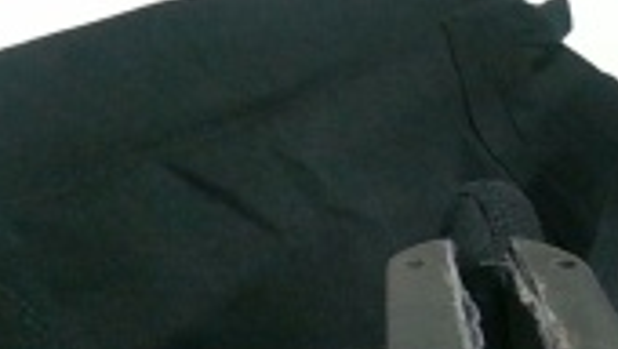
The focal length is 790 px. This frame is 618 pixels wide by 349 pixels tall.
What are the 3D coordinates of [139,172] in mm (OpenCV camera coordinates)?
(-44, 0, 219)

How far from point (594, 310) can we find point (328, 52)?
20.7 cm

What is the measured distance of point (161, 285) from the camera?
0.641 feet

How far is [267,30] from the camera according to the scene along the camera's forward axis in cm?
27.4

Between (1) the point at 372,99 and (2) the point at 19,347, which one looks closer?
(2) the point at 19,347

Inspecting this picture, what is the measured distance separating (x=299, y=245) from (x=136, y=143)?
5.2 cm

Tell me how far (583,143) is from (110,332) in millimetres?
201

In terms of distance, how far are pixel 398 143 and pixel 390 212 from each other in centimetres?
3.3

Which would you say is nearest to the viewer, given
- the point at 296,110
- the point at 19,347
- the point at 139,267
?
the point at 19,347

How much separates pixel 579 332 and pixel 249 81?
18.9 centimetres

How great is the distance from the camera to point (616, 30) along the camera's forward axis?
39.2cm

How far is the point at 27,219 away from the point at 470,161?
144 mm

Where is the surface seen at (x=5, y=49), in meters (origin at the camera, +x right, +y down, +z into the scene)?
(-0.080, -0.033, 0.227)

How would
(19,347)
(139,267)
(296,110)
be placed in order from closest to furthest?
(19,347) < (139,267) < (296,110)

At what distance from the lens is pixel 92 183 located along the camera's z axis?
0.691 feet

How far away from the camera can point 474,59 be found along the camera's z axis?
1.016 ft

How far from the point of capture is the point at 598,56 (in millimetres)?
366

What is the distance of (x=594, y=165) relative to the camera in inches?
11.66

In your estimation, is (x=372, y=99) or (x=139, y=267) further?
(x=372, y=99)

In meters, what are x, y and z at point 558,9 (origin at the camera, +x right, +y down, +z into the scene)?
(0.111, -0.073, 0.348)

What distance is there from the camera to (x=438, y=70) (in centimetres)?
30.0

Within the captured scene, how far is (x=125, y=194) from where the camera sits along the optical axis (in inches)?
8.34

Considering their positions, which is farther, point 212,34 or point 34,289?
point 212,34
